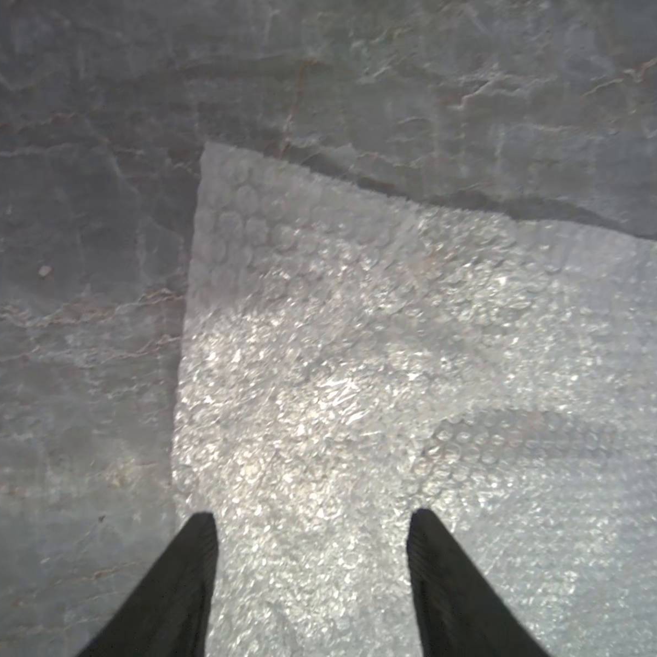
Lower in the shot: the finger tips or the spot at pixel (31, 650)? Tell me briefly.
In the shot, the spot at pixel (31, 650) appears lower than the finger tips.
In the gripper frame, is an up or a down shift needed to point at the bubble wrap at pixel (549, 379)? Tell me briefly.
Move down.
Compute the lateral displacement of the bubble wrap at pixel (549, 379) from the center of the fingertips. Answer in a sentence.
The left/right displacement of the bubble wrap at pixel (549, 379) relative to the tool tip is 5.5in to the right.
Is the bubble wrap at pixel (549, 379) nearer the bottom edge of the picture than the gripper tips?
No.
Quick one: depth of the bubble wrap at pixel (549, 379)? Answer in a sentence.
In camera coordinates, the bubble wrap at pixel (549, 379) has a depth of 8.3in.
